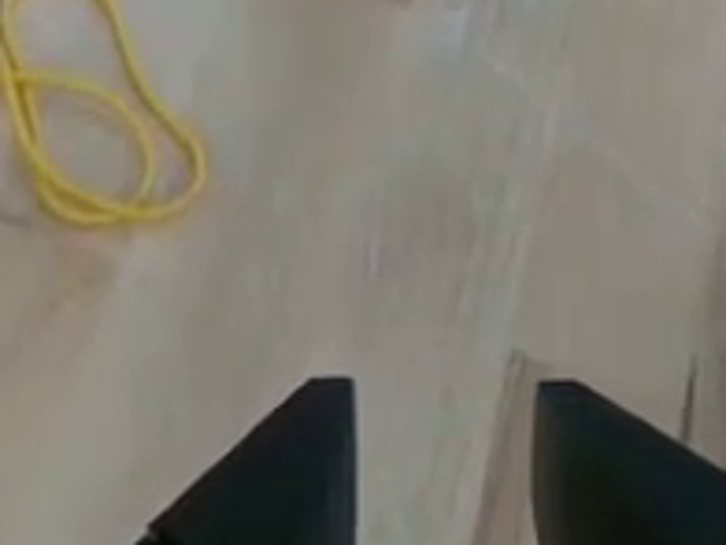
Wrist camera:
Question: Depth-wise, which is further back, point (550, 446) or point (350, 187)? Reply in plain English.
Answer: It would be point (350, 187).

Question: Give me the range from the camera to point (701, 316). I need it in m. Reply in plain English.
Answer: 0.292 m from the camera.

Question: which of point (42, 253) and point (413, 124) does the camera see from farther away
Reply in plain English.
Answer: Point (413, 124) sits farther back.

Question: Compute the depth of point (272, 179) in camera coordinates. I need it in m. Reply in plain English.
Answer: I'd estimate 0.273 m.

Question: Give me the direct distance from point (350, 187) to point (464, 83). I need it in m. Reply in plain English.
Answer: Approximately 0.045 m.

